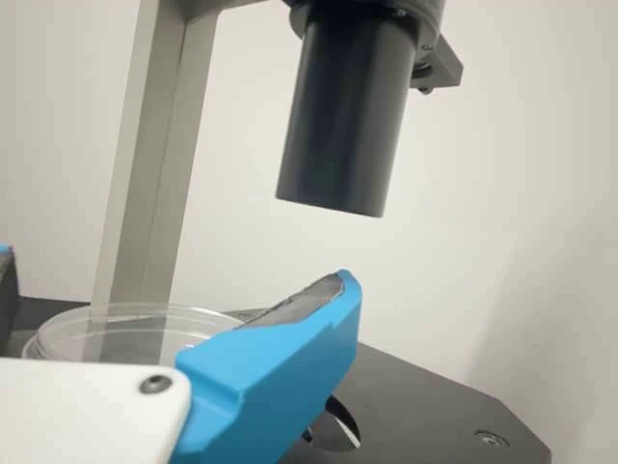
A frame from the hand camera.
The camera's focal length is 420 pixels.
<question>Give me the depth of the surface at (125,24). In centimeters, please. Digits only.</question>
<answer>83</answer>
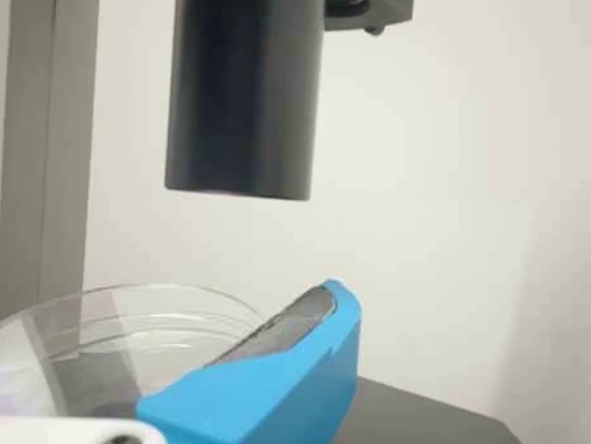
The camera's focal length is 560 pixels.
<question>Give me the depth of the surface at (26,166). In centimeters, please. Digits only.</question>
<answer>26</answer>
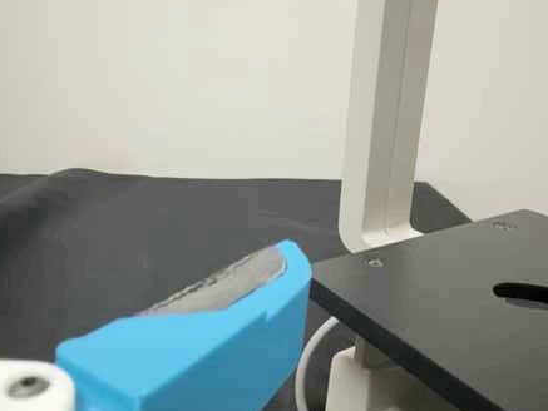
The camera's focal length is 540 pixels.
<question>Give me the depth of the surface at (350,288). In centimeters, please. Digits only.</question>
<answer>29</answer>
